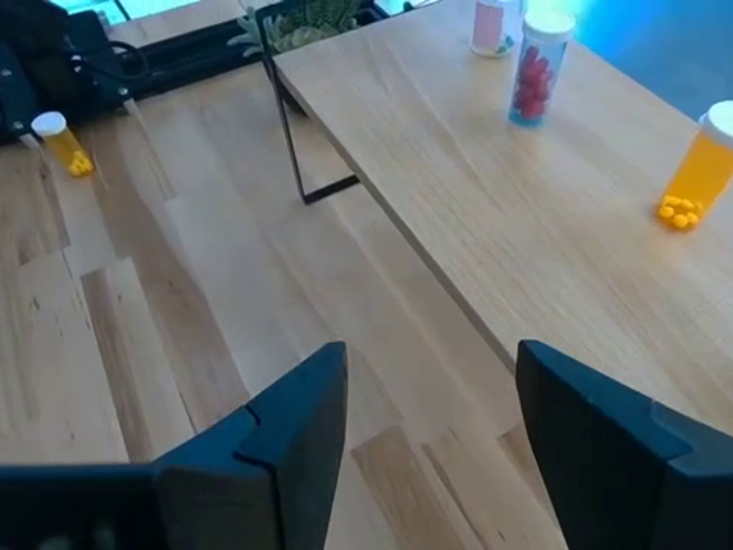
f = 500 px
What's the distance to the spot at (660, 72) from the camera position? ~1.966 metres.
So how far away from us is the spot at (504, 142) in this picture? ~0.292 metres.
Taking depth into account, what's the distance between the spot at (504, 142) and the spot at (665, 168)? ~0.092 metres.
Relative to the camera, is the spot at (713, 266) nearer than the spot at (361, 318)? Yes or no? Yes.
